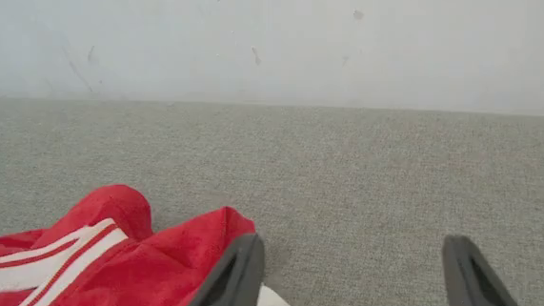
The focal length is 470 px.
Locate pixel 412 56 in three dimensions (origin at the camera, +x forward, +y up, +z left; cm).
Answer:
(49.7, 10.3, -14.9)

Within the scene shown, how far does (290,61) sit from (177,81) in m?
0.158

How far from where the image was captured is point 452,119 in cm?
38.2

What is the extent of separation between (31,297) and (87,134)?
0.766 ft

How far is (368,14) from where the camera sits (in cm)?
48.9

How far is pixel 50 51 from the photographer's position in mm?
683

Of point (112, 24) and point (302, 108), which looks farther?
point (112, 24)

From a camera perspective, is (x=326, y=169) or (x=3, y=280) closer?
(x=3, y=280)

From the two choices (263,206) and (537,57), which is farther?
(537,57)

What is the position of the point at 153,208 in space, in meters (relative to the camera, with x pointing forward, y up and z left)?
(0.312, -0.035, 0.073)

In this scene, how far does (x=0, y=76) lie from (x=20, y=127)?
32.9cm

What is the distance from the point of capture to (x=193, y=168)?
0.349 m

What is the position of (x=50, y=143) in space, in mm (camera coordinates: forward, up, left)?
(423, 7, 179)

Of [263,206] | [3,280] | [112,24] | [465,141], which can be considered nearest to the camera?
[3,280]

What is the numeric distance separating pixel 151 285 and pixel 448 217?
0.537ft

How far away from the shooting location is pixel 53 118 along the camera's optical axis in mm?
479

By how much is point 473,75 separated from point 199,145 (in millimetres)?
296

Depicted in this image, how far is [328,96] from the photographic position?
56.4 cm

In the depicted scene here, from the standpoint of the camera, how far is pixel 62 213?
0.324m

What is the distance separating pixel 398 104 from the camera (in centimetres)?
53.5

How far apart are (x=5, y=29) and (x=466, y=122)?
1.990 ft

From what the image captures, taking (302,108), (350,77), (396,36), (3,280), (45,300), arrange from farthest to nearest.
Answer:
1. (350,77)
2. (396,36)
3. (302,108)
4. (3,280)
5. (45,300)

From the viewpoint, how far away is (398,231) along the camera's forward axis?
0.848ft
